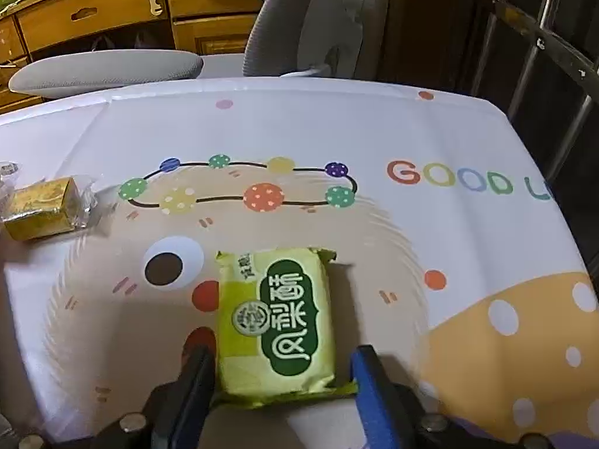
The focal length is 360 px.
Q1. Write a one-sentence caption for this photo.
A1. A robot gripper reaches toward a wrapped snack on a table with a cartoon-print cover.

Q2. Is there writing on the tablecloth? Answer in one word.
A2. Yes

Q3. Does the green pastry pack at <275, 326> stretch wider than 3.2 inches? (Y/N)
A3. N.

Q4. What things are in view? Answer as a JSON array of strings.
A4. ["green snack packet", "yellow item in clear wrapper", "cartoon tablecloth", "gripper fingers", "grey chair", "wooden drawers", "metal bars"]

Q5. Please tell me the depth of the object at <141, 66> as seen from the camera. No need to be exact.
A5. Approximately 11 inches.

